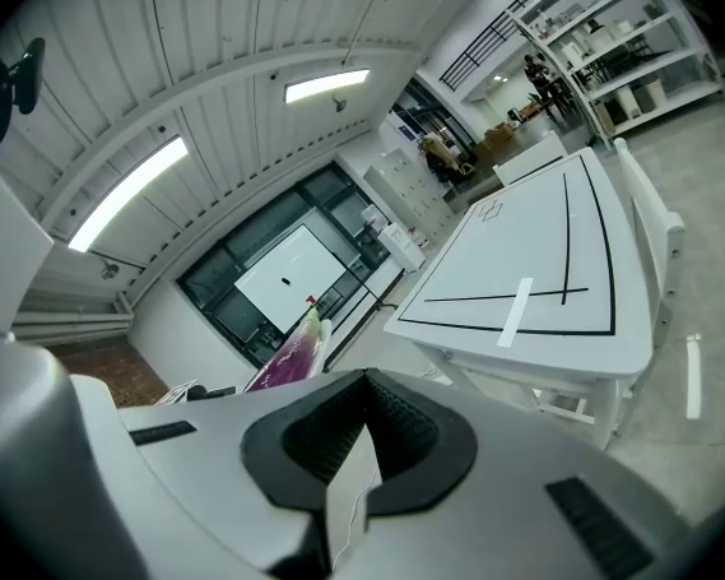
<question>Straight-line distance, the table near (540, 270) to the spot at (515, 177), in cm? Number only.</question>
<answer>71.9</answer>
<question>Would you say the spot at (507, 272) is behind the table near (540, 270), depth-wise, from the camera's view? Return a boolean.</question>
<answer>true</answer>
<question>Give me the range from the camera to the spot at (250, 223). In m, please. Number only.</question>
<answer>2.541</answer>
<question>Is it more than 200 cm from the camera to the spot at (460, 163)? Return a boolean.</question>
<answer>true</answer>
